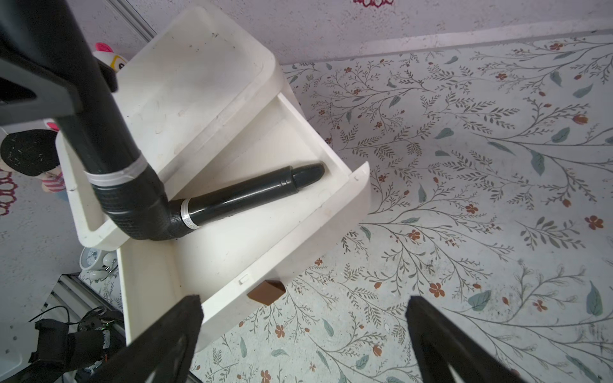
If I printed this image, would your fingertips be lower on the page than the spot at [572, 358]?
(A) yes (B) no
(B)
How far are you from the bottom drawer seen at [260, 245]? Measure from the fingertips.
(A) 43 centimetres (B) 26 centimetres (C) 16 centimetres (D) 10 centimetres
(C)
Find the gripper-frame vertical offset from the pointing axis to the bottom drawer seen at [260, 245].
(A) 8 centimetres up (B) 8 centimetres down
(B)
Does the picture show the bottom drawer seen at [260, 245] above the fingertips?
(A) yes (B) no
(A)
